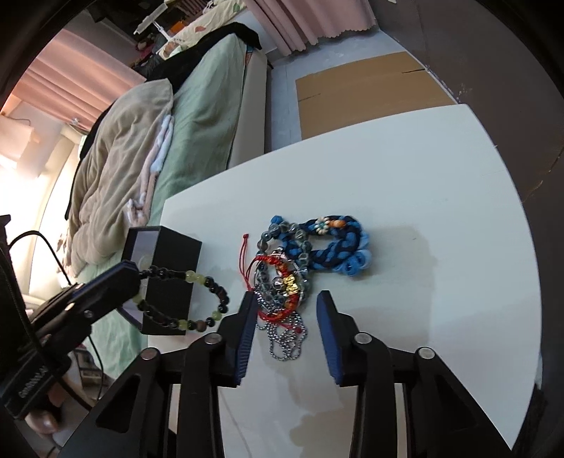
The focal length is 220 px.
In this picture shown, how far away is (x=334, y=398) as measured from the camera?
129mm

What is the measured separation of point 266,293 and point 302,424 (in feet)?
0.39

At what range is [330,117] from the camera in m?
0.78

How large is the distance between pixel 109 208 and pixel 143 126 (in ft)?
0.87

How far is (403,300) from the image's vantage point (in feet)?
0.42

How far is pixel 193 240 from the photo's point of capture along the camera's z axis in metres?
0.23

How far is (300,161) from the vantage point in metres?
0.21

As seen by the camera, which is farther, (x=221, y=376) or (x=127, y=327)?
(x=127, y=327)

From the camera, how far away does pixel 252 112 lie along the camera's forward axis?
0.71 m

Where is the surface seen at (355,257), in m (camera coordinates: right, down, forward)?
(0.048, 0.010, 0.142)

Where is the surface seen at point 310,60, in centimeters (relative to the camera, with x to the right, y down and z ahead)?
(15.7, -111.6, 98.3)

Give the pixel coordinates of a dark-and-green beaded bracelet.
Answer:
(190, 299)

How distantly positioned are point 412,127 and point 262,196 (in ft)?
0.54

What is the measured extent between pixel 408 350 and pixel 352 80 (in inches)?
42.96

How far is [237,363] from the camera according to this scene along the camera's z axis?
0.229ft

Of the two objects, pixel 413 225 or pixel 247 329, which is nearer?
pixel 247 329

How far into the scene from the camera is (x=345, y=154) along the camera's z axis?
0.18 m

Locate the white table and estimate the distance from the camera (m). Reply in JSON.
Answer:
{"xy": [441, 197], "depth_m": 0.130}

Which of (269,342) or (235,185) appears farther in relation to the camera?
(235,185)
